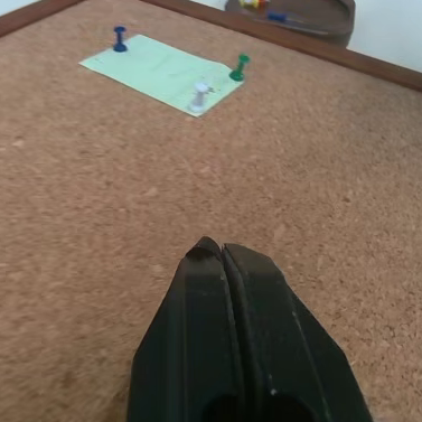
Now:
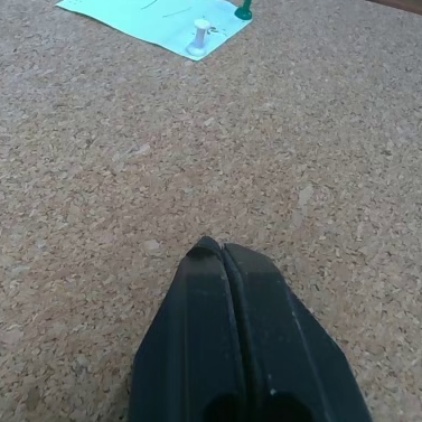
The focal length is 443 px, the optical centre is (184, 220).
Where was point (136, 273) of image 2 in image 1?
[144, 290]
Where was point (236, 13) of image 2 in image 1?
[230, 76]
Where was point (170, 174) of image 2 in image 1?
[172, 212]
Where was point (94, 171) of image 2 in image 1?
[112, 208]
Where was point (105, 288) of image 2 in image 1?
[121, 300]
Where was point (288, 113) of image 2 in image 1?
[269, 164]
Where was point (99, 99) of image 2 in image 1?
[115, 147]
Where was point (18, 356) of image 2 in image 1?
[56, 349]
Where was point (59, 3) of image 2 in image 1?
[82, 62]
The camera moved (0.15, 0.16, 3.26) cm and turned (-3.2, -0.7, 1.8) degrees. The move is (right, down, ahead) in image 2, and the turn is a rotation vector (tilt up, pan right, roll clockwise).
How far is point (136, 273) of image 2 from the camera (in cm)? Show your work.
Match in image 1: (144, 290)
Lens distortion: small
Corrected for the turn = (144, 290) rotated by (3.2, 0.7, -1.8) degrees = (152, 266)
Disparity in x = 152 - 136 = 16 px
Pixels from centre = 152 - 184 = -32 px
Depth = (focal length * move right - pixels from centre * move ahead) / disparity = (443 * 0.15 - (-32) * 3.26) / 16 = (66.45 - (-104.32)) / 16 = 170.77 / 16 = 10.7 cm
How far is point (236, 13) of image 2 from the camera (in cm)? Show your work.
Match in image 1: (230, 76)
Lens distortion: small
Corrected for the turn = (230, 76) rotated by (3.2, 0.7, -1.8) degrees = (231, 46)
Disparity in y = 46 - 13 = 33 px
Pixels from centre = 46 - 220 = -174 px
Depth = (focal length * move down - pixels from centre * move ahead) / disparity = (443 * 0.16 - (-174) * 3.26) / 33 = (70.88 - (-567.24)) / 33 = 638.12 / 33 = 19.3 cm
